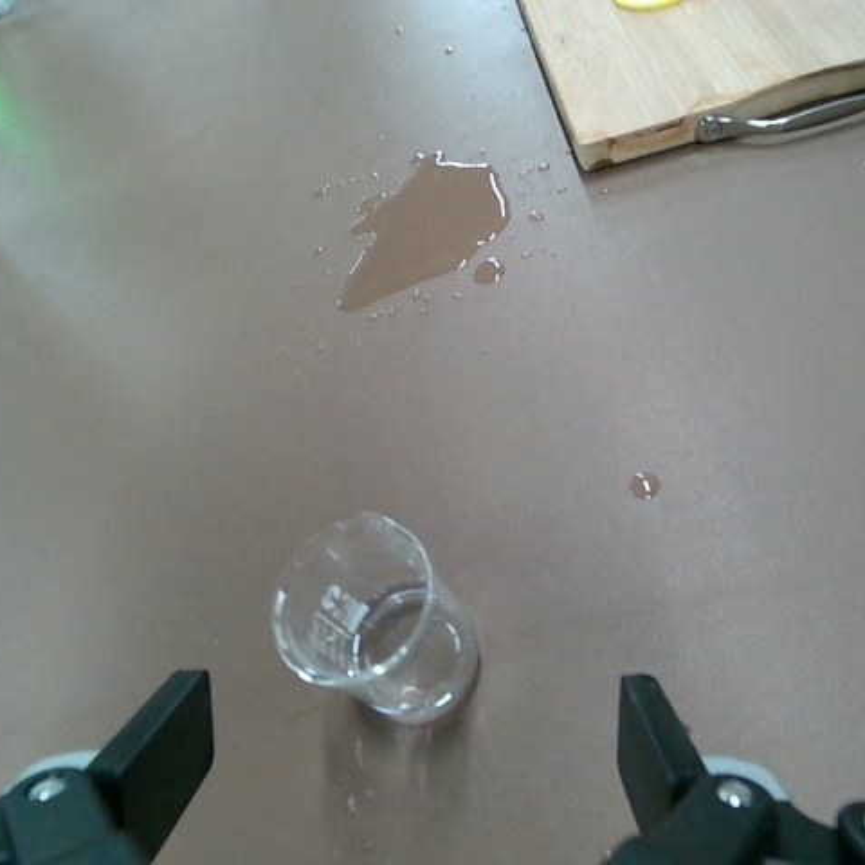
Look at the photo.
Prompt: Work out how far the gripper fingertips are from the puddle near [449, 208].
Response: Looks like 0.292m.

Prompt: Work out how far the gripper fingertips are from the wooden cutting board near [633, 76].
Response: Looks like 0.354m.

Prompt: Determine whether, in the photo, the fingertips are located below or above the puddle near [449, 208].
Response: The fingertips appear below the puddle near [449, 208] in the photo.

